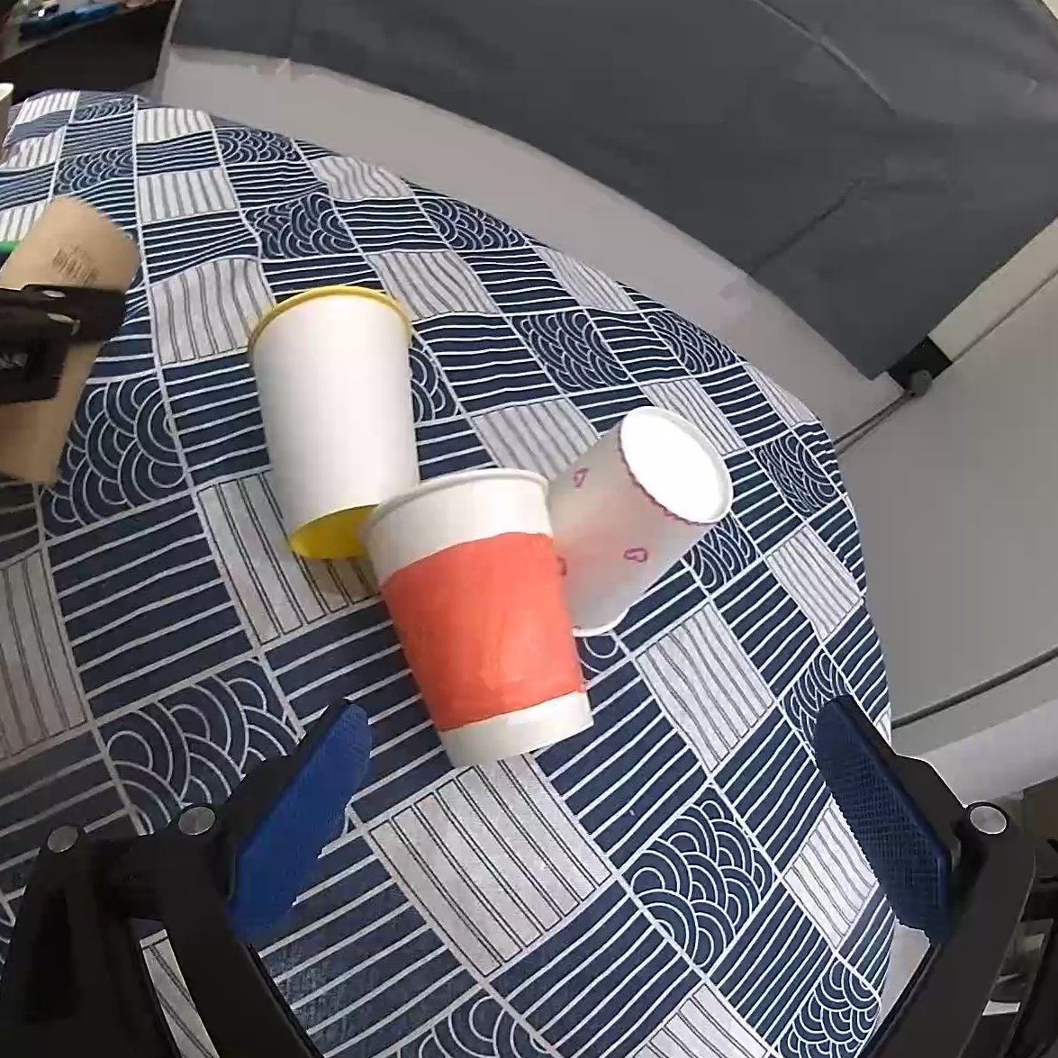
Operator: Looking at this image, is the small white cup @ (654, 483) placed to the right or the left of the orange-banded cup @ (463, 553)?
Robot: right
Operator: Is the orange-banded cup @ (463, 553) too big across to fit between gripper fingers set to 77 millimetres? Reply YES or NO.
Robot: NO.
